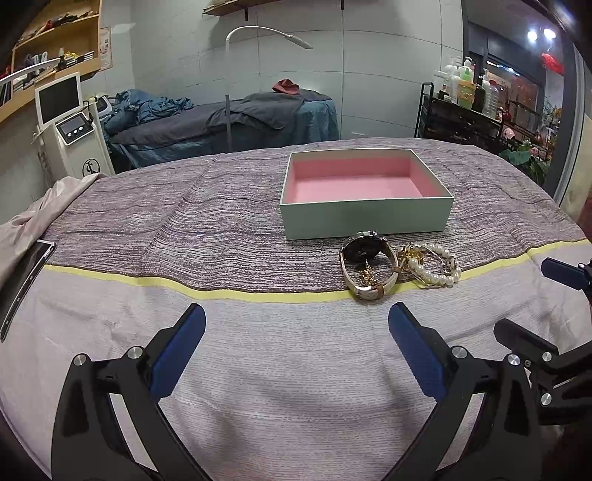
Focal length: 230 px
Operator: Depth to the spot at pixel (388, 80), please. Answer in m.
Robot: It's 1.012 m away.
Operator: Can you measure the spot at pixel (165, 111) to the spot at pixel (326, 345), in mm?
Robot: Best guess: 1781 mm.
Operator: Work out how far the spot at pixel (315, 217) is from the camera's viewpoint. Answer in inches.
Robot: Depth: 9.3 in.
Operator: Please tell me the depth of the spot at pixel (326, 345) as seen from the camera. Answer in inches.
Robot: Roughly 6.3 in from the viewpoint.
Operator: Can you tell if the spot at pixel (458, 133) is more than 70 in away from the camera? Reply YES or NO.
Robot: NO
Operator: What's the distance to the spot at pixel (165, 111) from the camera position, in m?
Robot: The depth is 1.264 m.
